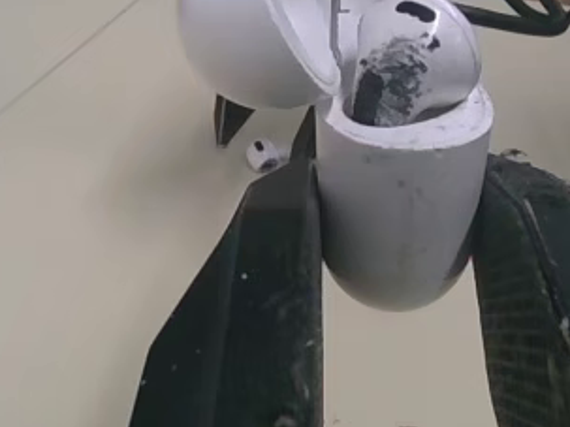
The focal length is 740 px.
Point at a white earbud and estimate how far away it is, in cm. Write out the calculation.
Pixel: (418, 47)
Edges: (358, 54), (479, 66)
Span in pixels = √((479 - 358)² + (66 - 54)²) = 122 px
Physical span ≈ 1.3 cm
Depth = focal length × physical span / span in pixels = 740 × 1.3 / 122 = 7.9 cm
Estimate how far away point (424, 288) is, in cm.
8.8
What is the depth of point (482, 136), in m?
0.078
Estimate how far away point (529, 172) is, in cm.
8.5
